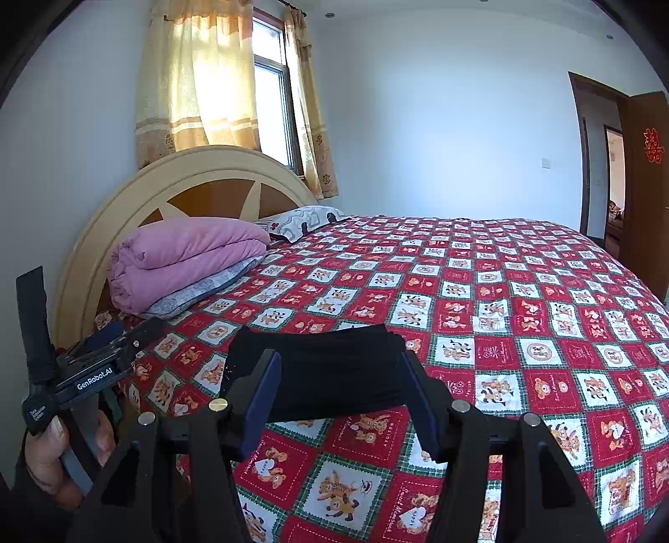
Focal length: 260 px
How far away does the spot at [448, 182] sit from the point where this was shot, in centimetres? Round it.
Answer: Roughly 204 cm.
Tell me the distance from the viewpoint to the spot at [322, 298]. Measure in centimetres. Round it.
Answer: Roughly 63 cm.
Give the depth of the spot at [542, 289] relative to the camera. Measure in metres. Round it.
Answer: Roughly 0.52 m.
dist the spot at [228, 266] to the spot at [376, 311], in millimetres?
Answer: Roughly 518 mm.
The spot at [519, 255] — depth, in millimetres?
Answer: Roughly 762 mm.
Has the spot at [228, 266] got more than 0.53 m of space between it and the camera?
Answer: Yes.
